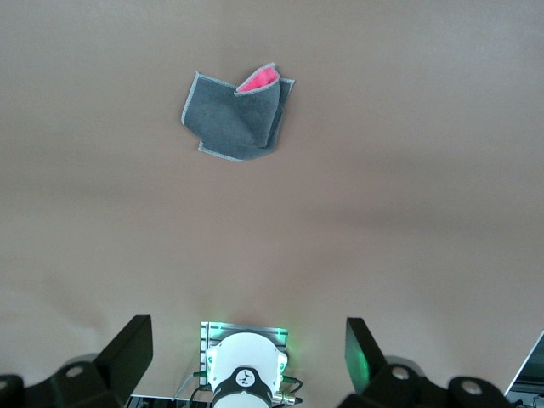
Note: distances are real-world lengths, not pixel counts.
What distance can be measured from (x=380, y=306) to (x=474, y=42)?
52.1cm

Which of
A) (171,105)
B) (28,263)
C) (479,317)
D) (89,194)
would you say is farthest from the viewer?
(479,317)

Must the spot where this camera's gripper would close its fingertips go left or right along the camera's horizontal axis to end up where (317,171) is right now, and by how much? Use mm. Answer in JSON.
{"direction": "right", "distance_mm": 88}

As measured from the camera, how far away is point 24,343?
29.85 inches

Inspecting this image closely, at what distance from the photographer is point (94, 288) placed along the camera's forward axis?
695mm

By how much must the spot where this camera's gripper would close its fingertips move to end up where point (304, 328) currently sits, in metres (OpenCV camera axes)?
(0.079, 0.217, 0.574)

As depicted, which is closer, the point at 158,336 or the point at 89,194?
the point at 89,194

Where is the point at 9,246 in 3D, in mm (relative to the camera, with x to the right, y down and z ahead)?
(-530, 82, 653)

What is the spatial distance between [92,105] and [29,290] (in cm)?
43.9

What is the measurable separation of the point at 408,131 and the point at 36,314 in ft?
2.822

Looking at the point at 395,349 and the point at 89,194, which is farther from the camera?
the point at 395,349

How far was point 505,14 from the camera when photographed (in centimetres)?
49.0

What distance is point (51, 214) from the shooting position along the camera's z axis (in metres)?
0.625

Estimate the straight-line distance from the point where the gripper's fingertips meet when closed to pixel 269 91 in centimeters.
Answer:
39.1

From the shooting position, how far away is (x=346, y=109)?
546 mm

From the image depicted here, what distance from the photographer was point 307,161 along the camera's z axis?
58.3 cm

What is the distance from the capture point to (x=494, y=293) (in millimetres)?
696

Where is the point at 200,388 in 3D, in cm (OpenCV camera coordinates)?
(-18.3, 45.4, 80.7)

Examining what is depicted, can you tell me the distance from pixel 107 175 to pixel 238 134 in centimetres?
25.6

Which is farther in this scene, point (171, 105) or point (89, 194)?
point (89, 194)

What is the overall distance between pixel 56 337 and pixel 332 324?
0.634 metres

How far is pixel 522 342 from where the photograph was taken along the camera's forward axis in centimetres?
75.2

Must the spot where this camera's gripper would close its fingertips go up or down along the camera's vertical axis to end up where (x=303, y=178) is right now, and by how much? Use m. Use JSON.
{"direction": "up", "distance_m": 0.109}

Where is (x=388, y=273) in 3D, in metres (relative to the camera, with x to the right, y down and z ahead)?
(0.237, 0.140, 0.677)

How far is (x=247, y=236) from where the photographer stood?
643 mm

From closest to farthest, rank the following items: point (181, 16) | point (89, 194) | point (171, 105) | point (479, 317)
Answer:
point (181, 16) → point (171, 105) → point (89, 194) → point (479, 317)

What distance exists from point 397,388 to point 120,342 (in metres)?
0.098
